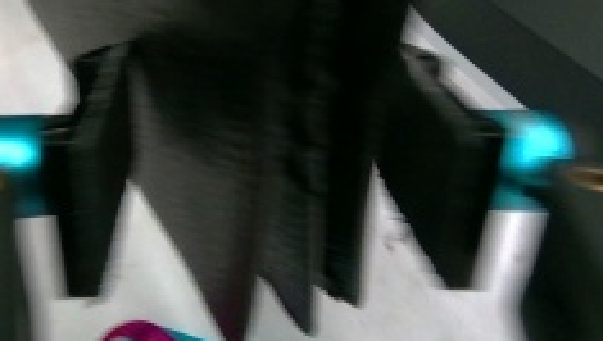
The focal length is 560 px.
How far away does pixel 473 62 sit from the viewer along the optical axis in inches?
8.88

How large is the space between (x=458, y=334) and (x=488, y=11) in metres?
0.111

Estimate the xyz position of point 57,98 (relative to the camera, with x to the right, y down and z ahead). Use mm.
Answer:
(-100, -29, 215)

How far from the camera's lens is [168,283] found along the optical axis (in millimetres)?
168

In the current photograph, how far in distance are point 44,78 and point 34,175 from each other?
6.66 inches

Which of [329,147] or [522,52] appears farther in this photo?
[522,52]

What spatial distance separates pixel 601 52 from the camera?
0.232 meters

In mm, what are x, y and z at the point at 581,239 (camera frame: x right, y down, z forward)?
(31, 8, 71)

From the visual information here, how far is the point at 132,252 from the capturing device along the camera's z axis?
17.4cm

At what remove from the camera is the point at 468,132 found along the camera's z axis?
0.276 feet

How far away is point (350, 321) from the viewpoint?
16.3 centimetres

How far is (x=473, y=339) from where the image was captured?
6.36 inches

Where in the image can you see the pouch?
(229, 42)

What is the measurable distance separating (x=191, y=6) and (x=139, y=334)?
10.3 centimetres

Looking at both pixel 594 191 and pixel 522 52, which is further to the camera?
pixel 522 52

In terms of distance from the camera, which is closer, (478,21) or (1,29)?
(478,21)

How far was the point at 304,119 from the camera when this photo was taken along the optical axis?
0.251ft
